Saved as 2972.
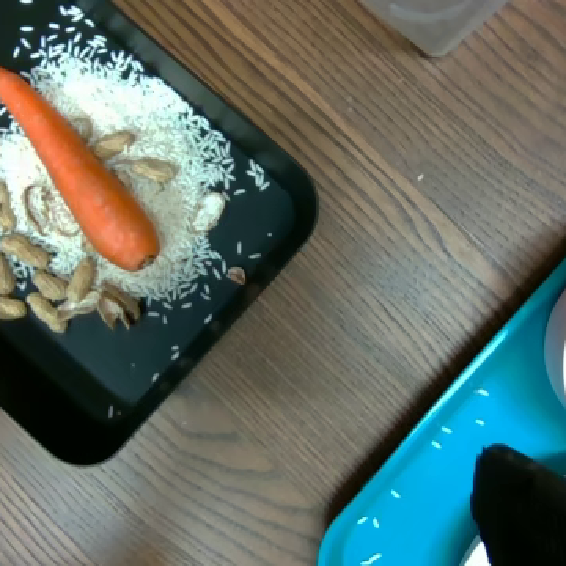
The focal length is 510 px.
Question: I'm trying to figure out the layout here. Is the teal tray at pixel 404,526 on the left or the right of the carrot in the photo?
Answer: right

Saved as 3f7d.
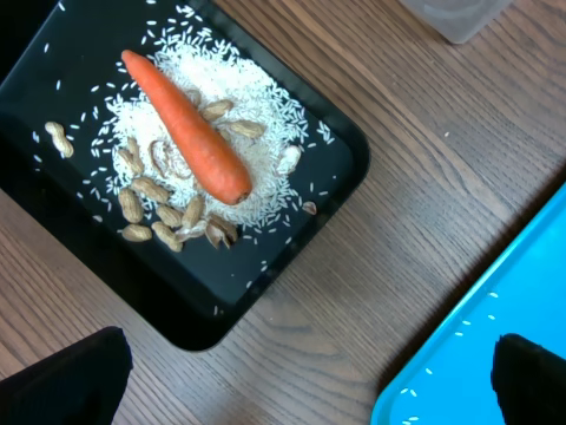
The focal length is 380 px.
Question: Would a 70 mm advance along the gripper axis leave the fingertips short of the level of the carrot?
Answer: yes

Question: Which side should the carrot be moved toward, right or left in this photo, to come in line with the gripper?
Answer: right

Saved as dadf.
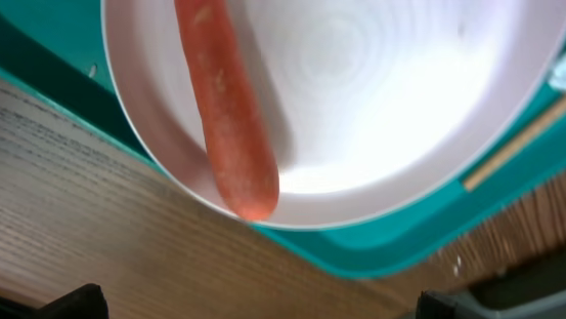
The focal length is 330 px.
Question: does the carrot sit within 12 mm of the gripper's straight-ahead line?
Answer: no

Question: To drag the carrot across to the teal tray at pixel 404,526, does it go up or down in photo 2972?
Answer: down

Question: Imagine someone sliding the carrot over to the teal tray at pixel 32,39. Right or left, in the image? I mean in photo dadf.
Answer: left

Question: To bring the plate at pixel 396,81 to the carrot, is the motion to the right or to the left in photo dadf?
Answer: left

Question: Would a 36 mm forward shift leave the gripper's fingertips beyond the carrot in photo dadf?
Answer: no

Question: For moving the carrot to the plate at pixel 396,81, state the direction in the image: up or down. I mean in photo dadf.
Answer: up

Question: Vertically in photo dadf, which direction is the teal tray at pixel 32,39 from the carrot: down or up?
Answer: up

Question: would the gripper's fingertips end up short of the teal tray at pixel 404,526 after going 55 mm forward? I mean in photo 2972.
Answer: yes

